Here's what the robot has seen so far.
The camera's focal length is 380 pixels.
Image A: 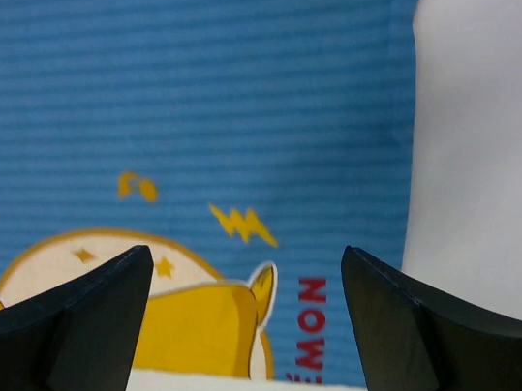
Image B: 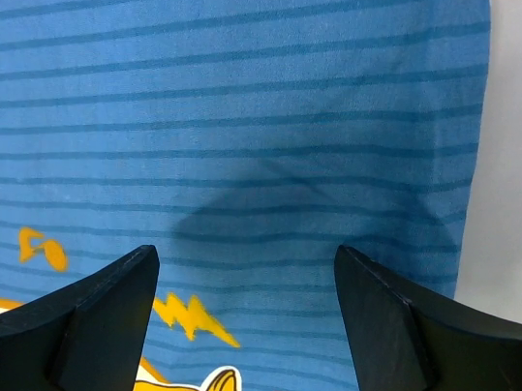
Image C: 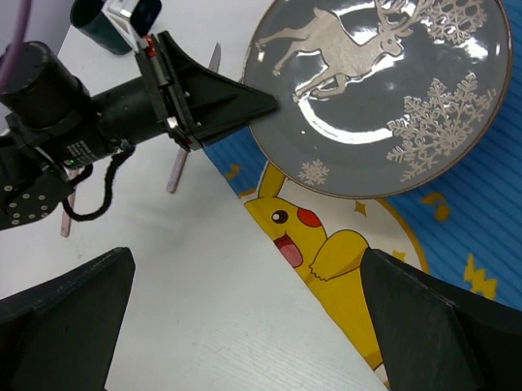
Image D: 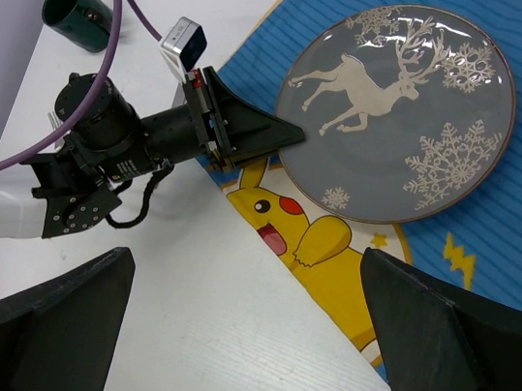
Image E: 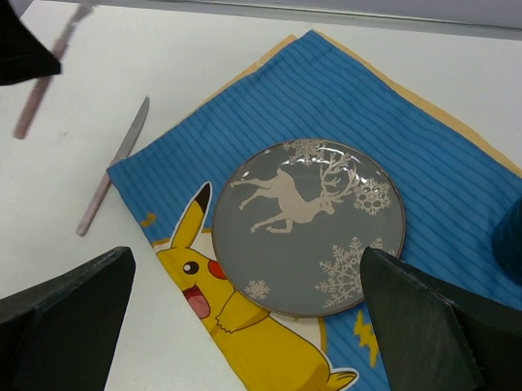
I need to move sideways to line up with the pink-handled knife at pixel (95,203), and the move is 20.7 cm to the left.
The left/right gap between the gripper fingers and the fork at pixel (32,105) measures 23.0 cm to the left.
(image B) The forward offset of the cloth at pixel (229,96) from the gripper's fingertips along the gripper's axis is 3.9 cm.
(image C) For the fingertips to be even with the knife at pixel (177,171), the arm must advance 29.7 cm.
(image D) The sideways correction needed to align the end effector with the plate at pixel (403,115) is 15.1 cm to the right.
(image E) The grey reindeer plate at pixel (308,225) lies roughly 29.5 cm from the fingertips.
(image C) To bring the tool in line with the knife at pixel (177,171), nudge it left.
